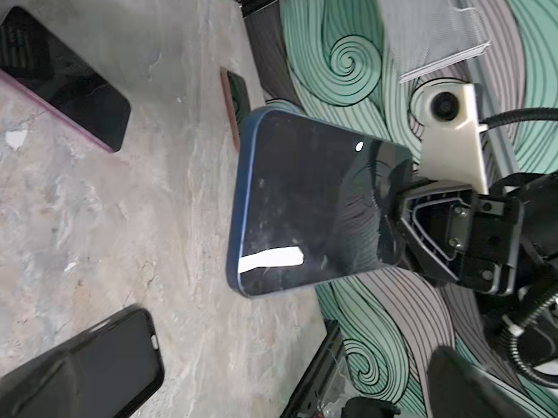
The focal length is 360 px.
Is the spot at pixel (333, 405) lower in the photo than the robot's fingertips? Yes.
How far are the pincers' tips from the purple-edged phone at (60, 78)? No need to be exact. 34 cm.
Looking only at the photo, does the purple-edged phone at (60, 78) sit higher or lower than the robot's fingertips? Higher.
